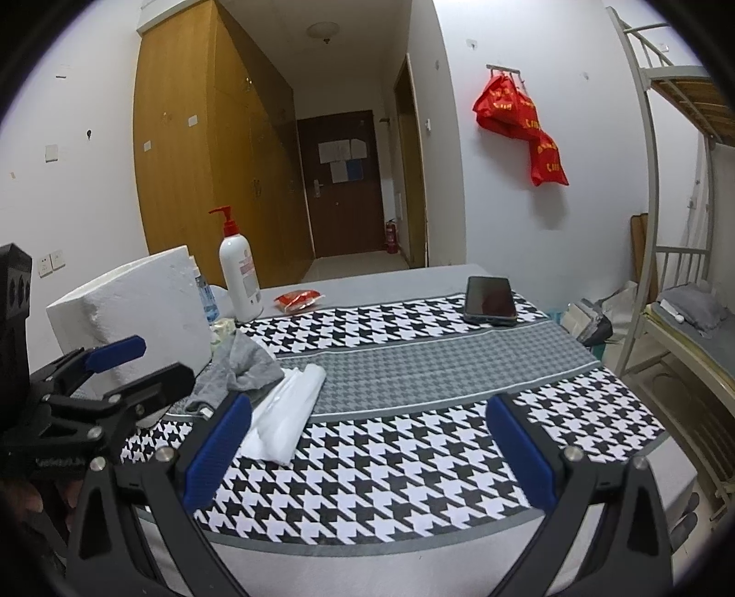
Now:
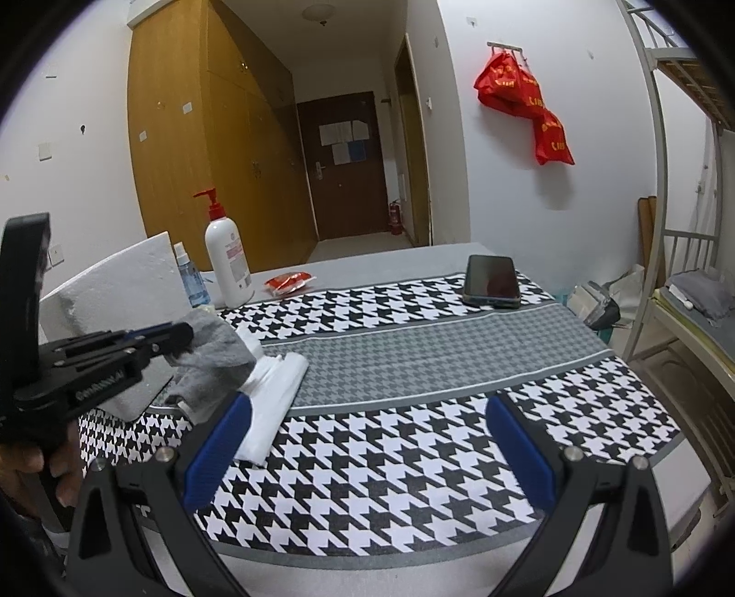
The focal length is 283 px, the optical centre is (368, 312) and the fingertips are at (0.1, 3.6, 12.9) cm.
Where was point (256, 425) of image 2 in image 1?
[281, 431]
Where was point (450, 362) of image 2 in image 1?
[455, 373]
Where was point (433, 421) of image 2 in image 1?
[443, 424]
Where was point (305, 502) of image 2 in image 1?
[332, 498]
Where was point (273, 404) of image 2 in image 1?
[294, 411]
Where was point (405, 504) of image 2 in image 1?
[423, 495]
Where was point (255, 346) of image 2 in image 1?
[273, 358]
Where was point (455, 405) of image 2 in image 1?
[461, 410]
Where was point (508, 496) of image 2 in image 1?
[512, 485]
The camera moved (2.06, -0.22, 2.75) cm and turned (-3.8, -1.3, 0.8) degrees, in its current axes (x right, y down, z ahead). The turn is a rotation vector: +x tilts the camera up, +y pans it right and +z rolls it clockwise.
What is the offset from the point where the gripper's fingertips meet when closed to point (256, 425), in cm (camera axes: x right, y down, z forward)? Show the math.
In image 1: (281, 431)
Lens distortion: too large to triangulate
Depth by eye ≈ 19.7 cm
Right of the camera ≈ -8.8 cm
Down from the camera ≈ 8.9 cm
From the fingertips = (right, down, depth) - fingertips = (-8.8, 8.9, 19.7) - (0.1, 3.6, 12.9) = (-8.9, 5.3, 6.8) cm
Is that point where the fingertips would close? no
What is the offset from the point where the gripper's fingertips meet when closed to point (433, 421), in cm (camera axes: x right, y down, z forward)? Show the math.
In image 1: (443, 424)
Lens distortion: too large to triangulate
Depth by eye ≈ 19.7 cm
Right of the camera ≈ 4.9 cm
Down from the camera ≈ 8.2 cm
From the fingertips = (right, down, depth) - fingertips = (4.9, 8.2, 19.7) - (0.1, 3.6, 12.9) = (4.8, 4.6, 6.8) cm
Is that point where the fingertips would close? no
